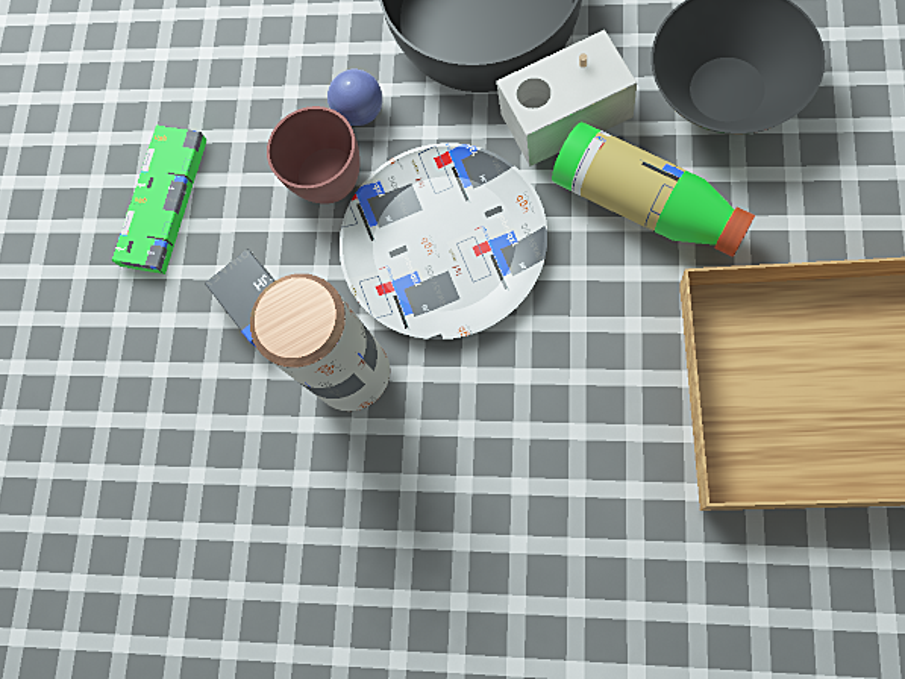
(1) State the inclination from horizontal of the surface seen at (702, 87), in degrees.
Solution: 0
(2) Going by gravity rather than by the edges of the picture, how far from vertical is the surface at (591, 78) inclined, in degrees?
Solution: 90
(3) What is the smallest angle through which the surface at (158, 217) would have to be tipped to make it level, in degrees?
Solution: 0
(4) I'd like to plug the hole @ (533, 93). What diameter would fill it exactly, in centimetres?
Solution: 2
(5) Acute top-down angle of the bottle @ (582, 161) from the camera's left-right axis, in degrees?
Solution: 31
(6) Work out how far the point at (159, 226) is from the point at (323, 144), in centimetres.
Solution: 13
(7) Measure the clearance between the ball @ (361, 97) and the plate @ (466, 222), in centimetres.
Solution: 3
